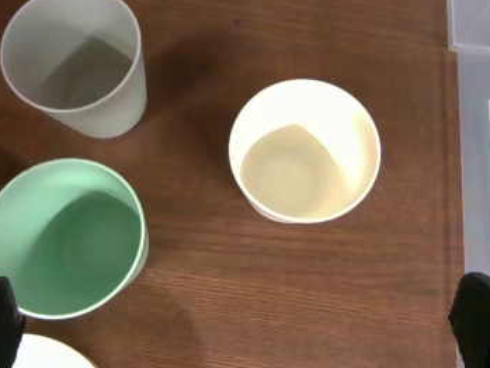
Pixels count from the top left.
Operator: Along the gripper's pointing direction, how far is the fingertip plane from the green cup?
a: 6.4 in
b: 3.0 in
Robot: a
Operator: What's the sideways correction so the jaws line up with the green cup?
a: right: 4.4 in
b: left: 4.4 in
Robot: b
